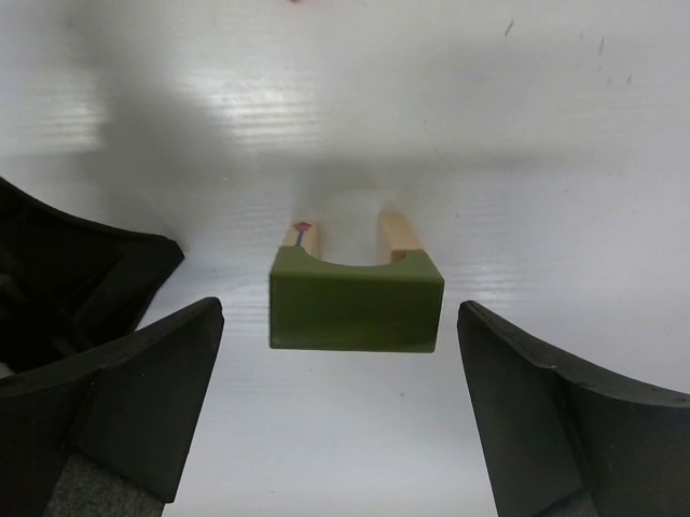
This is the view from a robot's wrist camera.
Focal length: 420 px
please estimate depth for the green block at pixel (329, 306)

14.4cm

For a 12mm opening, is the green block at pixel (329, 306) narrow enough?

no

